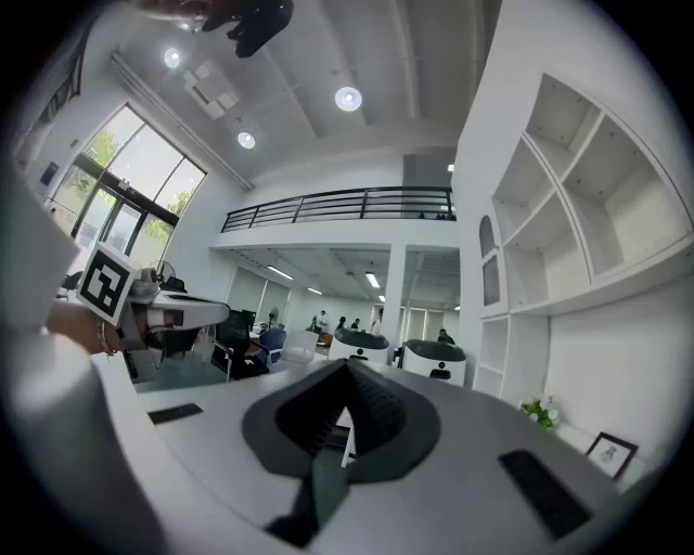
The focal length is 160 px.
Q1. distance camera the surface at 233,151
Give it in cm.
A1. 386.6 cm from the camera.

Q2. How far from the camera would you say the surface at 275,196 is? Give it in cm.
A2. Close to 399.7 cm.

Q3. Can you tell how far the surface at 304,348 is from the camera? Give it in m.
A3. 2.065 m from the camera.

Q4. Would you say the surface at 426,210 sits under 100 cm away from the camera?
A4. no

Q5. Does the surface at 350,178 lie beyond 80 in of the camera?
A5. yes

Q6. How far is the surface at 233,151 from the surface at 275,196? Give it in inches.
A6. 103.4 in or so.

